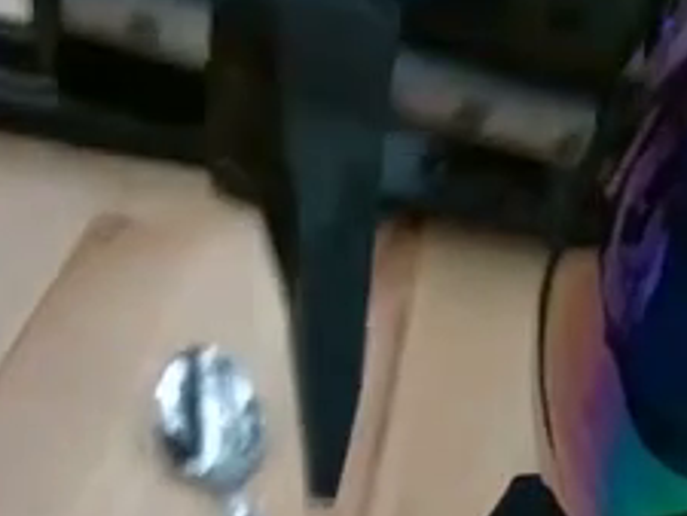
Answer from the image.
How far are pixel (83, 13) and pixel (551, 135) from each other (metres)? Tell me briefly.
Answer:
In the real scene, pixel (83, 13) and pixel (551, 135) are separated by 0.09 metres, point to point.
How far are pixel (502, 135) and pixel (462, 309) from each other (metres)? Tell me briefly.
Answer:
In the real scene, pixel (502, 135) and pixel (462, 309) are separated by 0.23 metres, point to point.
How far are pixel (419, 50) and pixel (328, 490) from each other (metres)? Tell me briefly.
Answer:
In the real scene, pixel (419, 50) and pixel (328, 490) are separated by 0.08 metres, point to point.
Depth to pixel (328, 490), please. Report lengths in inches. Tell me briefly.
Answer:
Pixel (328, 490) appears at a camera distance of 6 inches.
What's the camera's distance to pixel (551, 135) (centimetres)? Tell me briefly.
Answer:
The depth of pixel (551, 135) is 19 centimetres.
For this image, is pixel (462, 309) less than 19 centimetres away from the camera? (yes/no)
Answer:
no
